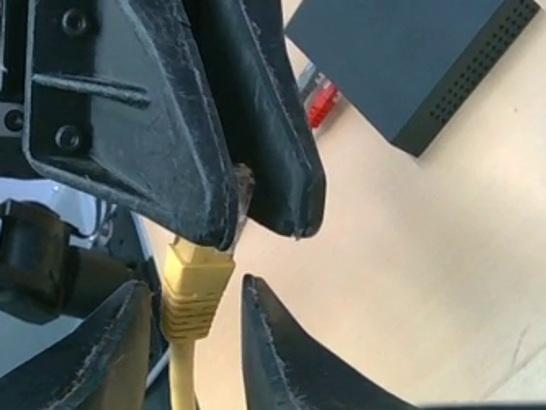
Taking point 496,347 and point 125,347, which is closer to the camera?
point 125,347

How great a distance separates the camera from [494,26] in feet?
1.106

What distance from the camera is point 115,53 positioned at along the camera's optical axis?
151 mm

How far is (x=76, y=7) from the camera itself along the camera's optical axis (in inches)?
6.29

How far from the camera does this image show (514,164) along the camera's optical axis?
32.7 centimetres

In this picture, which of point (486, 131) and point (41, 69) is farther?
point (486, 131)

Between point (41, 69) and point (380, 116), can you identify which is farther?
point (380, 116)

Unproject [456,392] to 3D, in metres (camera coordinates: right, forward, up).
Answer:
(0.087, 0.313, -0.089)

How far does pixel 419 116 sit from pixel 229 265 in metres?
0.241

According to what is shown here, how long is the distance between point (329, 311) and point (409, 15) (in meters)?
0.178

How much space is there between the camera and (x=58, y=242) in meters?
0.511

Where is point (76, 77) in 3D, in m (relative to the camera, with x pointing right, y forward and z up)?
(-0.051, 0.163, 0.033)

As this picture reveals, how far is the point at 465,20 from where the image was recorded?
345mm

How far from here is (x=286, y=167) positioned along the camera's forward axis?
0.123 metres

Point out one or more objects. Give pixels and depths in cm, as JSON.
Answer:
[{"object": "black switch box", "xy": [411, 26], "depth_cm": 37.4}, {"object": "yellow plug", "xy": [195, 283], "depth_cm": 13.9}]

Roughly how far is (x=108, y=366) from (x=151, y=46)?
65mm

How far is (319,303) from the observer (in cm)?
39.9

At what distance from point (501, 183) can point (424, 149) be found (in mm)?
54
